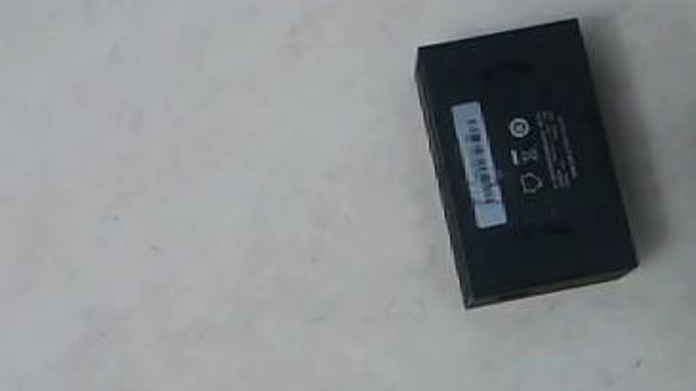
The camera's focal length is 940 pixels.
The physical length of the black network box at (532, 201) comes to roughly 0.082 m.
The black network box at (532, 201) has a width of 0.053 m.
